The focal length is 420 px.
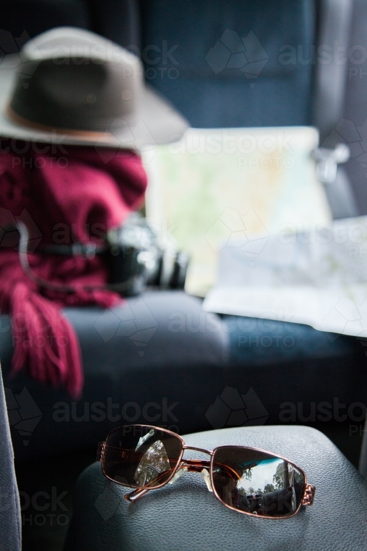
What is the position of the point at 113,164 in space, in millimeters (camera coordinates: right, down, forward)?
(-142, -224, 853)

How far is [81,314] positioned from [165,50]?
60 cm

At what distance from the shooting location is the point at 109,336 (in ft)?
2.20

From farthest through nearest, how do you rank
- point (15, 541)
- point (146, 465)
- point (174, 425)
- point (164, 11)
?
point (164, 11) > point (174, 425) > point (146, 465) > point (15, 541)

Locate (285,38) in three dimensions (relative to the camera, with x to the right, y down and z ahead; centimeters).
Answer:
(22, -52, 92)

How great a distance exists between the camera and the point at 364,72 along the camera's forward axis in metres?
0.95

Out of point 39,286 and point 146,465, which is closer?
point 146,465

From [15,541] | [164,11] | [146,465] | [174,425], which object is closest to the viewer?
[15,541]

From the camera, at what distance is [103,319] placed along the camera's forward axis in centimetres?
69

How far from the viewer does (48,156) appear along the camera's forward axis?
81 cm

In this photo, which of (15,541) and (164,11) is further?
(164,11)

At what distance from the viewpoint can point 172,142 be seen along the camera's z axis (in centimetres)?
93

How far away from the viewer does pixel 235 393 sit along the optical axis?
70cm

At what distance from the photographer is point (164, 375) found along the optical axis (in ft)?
2.21

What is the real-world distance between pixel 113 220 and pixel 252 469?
583mm

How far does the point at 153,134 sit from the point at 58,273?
36cm

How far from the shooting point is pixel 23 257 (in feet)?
2.50

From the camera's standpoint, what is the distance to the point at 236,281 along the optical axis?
89 centimetres

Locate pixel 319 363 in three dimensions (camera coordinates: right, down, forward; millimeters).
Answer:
(228, 147, 708)

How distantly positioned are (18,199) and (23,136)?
4.8 inches

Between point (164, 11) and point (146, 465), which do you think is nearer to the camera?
point (146, 465)

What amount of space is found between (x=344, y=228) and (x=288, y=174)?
0.24 m

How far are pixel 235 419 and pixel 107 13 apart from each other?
32.2 inches
